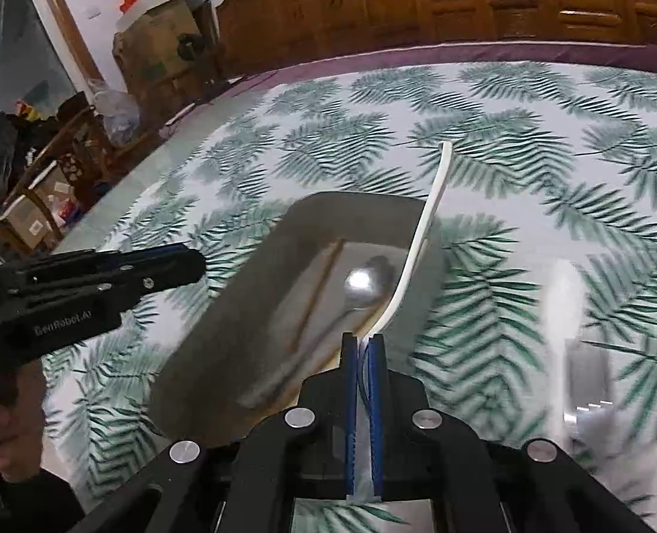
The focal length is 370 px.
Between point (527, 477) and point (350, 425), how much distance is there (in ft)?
0.138

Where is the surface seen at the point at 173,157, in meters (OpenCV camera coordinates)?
(-0.347, -0.238, 0.741)

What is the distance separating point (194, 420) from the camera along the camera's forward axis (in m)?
0.231

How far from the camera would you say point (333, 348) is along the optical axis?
0.245 metres

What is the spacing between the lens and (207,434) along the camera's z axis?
23.2cm

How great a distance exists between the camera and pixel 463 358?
0.206m

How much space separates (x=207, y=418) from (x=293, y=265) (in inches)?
5.50

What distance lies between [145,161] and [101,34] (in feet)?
5.457

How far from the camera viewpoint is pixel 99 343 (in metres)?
0.360

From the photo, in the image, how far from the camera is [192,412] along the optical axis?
0.758 feet

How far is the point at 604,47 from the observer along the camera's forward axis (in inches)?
27.02

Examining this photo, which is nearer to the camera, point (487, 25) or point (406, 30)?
point (487, 25)

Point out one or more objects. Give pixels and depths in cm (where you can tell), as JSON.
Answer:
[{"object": "long white plastic spoon", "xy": [419, 239]}, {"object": "rectangular grey metal tray", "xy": [219, 329], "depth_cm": 24.9}]

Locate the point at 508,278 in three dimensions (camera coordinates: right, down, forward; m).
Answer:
(0.123, 0.009, 0.232)

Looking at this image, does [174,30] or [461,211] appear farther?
[174,30]

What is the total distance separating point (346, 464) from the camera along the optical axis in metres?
0.071

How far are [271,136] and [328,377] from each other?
1.813 ft

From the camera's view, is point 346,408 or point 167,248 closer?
point 346,408
